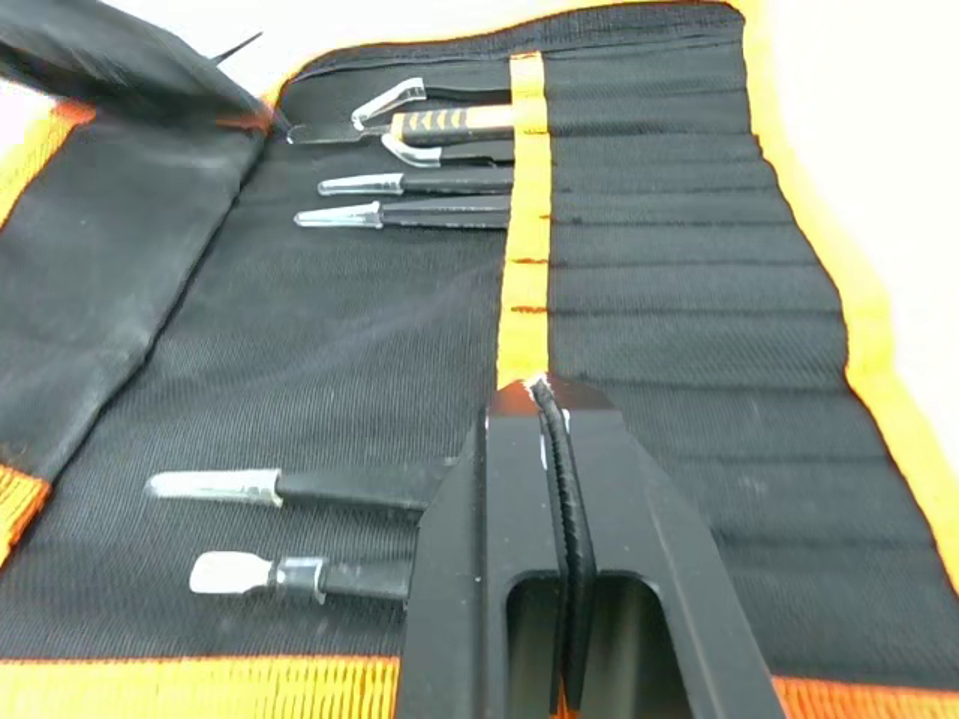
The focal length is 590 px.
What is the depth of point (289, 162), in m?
0.179
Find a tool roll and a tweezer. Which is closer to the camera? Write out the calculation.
Tool roll: pixel (345, 345), depth ≈ 12.7 cm
Tweezer: pixel (474, 210), depth ≈ 15.0 cm
Depths: 12.7 < 15.0
Closer to the camera: tool roll
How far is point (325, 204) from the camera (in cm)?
16.3
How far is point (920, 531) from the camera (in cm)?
9.0
